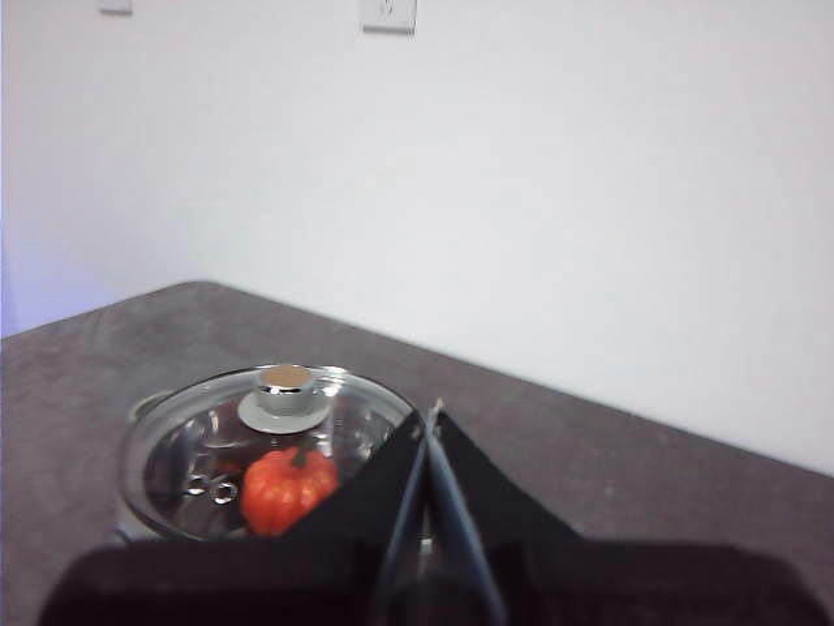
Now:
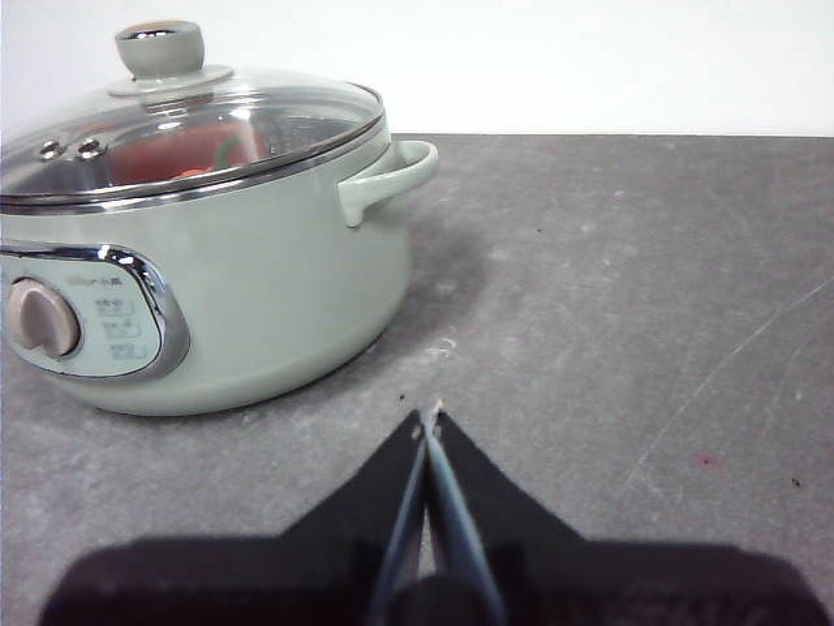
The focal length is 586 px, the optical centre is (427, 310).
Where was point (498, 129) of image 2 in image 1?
[524, 371]
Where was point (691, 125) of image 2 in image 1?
[688, 418]
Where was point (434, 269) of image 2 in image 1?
hidden
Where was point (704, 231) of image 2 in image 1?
hidden
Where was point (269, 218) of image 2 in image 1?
hidden
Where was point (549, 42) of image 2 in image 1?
[579, 321]
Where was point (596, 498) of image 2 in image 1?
out of view
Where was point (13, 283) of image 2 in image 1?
hidden
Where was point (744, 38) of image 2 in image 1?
[740, 366]
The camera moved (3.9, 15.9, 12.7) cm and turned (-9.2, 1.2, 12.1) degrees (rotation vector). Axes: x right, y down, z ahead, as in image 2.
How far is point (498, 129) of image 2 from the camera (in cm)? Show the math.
Match in image 1: (524, 371)
Lens distortion: small
Without the rotation = (524, 371) rotated by (9.2, -1.2, -12.1) degrees = (512, 257)
Disparity in y = 257 - 129 = 128 px
Pixels from centre = 257 - 310 = -53 px
Depth = (focal length · move down - pixels from centre · move ahead) / disparity = (586 · 15.9 - (-53) · 12.7) / 128 = (9317.4 - (-673.1)) / 128 = 9990.5 / 128 = 78.1 cm
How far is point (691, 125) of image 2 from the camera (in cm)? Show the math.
Match in image 1: (688, 418)
Lens distortion: small
Without the rotation = (688, 418) rotated by (9.2, -1.2, -12.1) degrees = (678, 268)
Disparity in y = 268 - 125 = 143 px
Pixels from centre = 268 - 310 = -42 px
Depth = (focal length · move down - pixels from centre · move ahead) / disparity = (586 · 15.9 - (-42) · 12.7) / 143 = (9317.4 - (-533.4)) / 143 = 9850.8 / 143 = 68.9 cm
